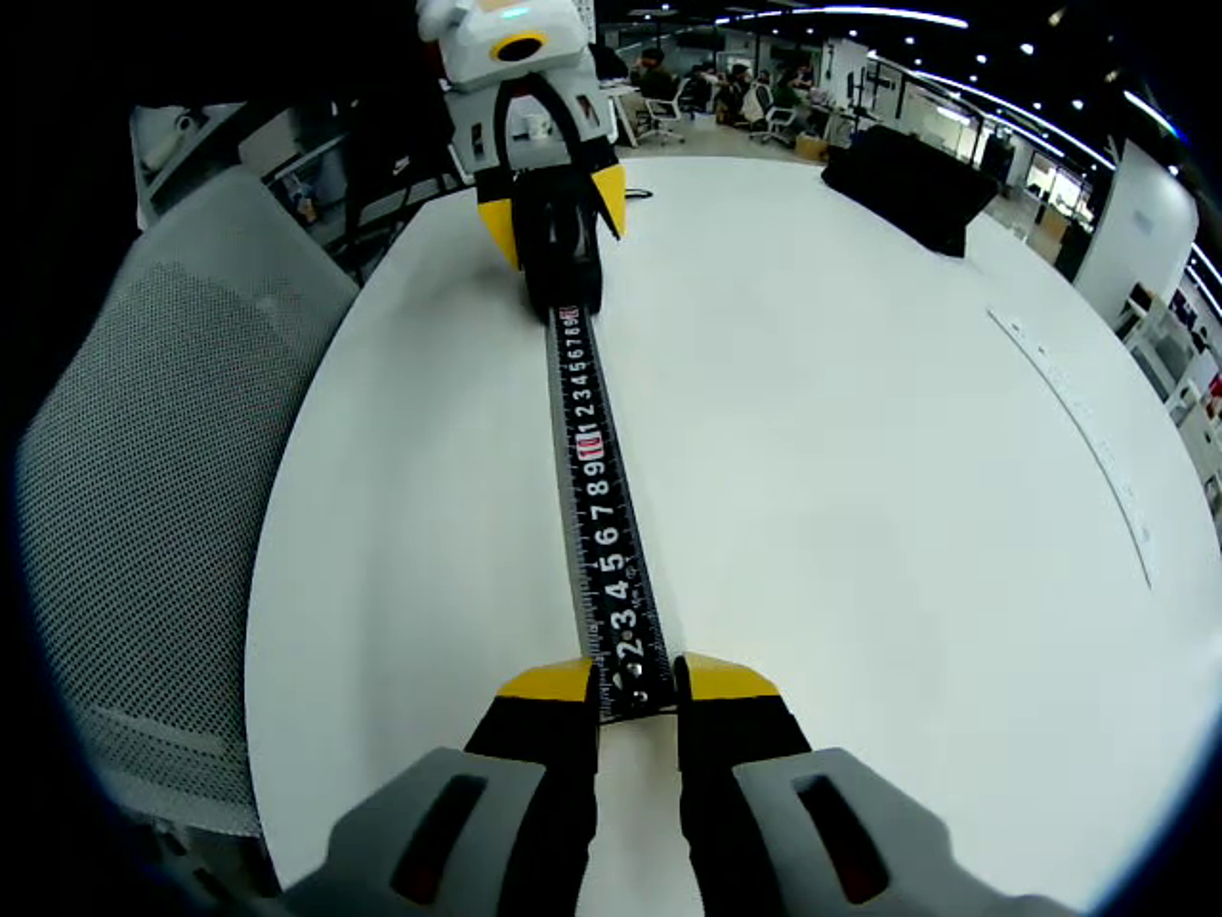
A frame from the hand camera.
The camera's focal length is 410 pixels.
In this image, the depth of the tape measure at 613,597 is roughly 13.1 cm.
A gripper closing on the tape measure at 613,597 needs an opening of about 2.4 cm.
